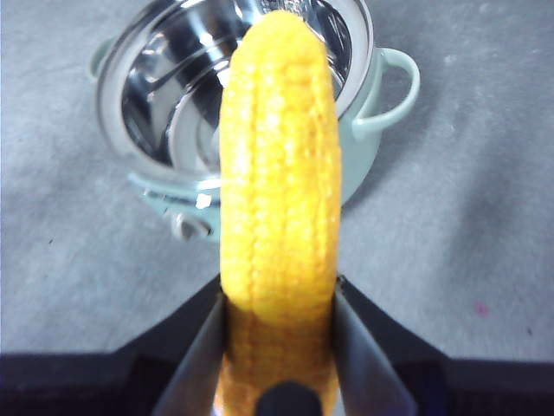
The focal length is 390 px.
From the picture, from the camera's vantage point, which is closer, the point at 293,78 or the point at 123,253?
the point at 293,78

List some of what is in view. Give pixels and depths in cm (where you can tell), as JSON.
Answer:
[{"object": "corn", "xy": [279, 199], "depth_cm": 10.2}, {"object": "open pot", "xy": [381, 113]}]

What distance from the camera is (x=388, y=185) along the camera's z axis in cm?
38.2

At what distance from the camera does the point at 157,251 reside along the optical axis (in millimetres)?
414

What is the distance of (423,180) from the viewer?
376 millimetres

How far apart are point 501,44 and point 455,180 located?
0.172 m

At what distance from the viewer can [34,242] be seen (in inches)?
17.97

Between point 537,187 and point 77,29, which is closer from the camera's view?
point 537,187

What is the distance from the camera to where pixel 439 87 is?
1.360 feet

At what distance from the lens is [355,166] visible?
326mm

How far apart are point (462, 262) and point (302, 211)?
0.282 metres

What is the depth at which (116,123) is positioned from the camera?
0.328m

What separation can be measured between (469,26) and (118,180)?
0.440 metres

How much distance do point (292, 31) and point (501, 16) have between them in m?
0.438

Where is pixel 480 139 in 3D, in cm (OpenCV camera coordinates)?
(19.0, -6.4, 37.9)

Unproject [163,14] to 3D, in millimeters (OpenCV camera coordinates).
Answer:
(-111, -177, 361)

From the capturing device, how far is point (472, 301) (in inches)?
12.71

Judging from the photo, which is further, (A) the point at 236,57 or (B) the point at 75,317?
(B) the point at 75,317
